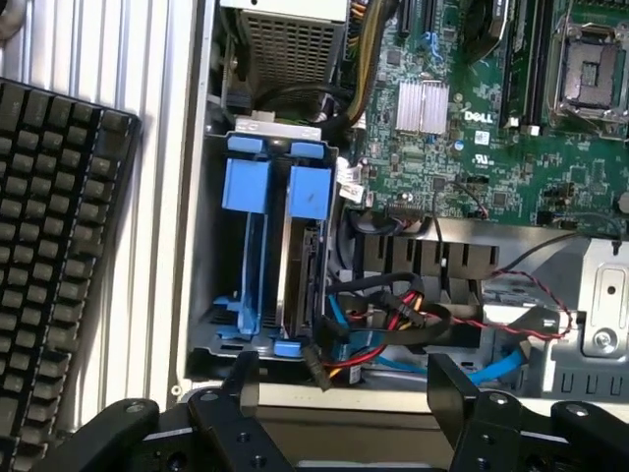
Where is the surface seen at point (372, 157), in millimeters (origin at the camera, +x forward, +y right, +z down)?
(344, 52, -73)

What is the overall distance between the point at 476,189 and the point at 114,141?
12.58 inches

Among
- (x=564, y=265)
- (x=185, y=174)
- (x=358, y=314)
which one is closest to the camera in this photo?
(x=185, y=174)

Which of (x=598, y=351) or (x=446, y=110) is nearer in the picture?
(x=598, y=351)

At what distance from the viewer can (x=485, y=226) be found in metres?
0.363

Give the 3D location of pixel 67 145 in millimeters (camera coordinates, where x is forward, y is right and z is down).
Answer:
(316, -204, -79)

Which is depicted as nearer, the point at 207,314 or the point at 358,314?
the point at 207,314

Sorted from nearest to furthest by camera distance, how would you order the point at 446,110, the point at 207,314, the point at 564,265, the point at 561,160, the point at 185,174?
the point at 185,174
the point at 207,314
the point at 564,265
the point at 446,110
the point at 561,160

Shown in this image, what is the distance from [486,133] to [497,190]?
0.053 metres

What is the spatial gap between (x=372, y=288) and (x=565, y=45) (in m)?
0.294

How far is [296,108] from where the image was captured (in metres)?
0.337

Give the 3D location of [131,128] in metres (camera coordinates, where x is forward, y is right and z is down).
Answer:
(0.330, -0.157, -0.096)

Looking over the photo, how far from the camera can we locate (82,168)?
1.042 ft

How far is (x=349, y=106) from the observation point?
0.885 ft

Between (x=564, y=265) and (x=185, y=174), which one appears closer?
(x=185, y=174)

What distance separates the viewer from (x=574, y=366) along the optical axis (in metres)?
0.278

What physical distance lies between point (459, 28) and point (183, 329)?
342 mm

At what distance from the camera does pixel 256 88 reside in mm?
264

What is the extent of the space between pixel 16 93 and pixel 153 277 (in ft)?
0.611

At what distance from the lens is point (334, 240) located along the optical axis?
34.7 centimetres

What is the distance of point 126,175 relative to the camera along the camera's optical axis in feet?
1.117

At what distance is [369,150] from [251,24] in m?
0.167

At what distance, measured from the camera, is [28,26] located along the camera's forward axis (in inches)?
13.43
